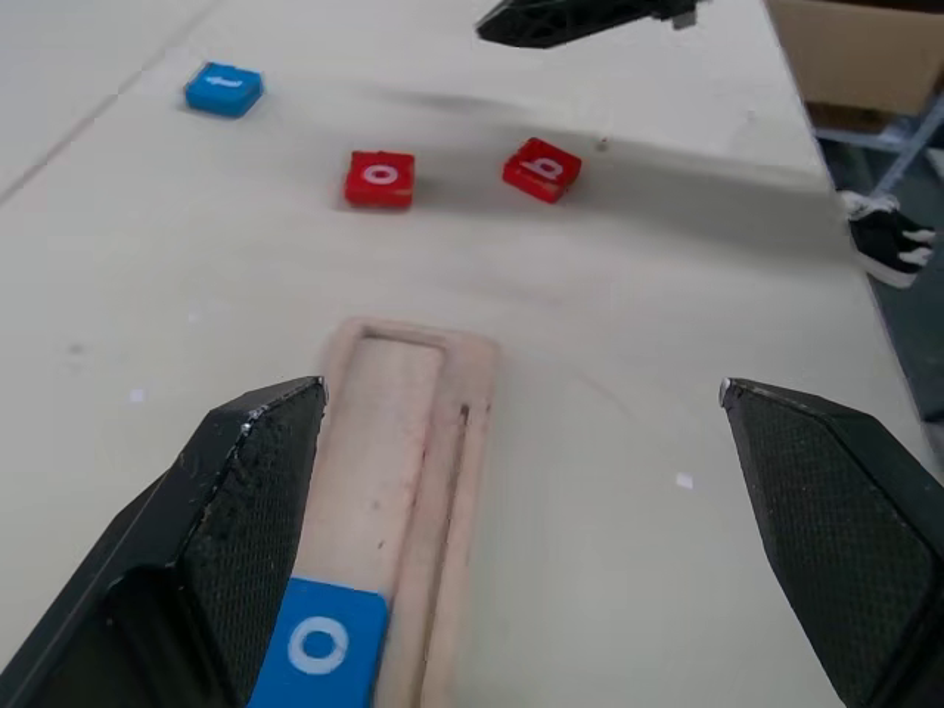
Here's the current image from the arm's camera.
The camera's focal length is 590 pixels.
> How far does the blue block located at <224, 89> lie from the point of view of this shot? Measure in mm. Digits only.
291
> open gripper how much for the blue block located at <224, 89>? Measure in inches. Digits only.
1.3
